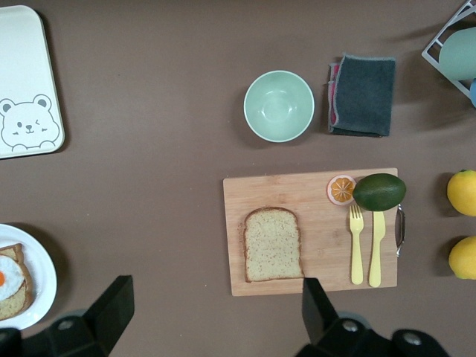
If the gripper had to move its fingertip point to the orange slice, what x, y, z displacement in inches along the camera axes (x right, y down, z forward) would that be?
(7.9, -1.9, 14.7)

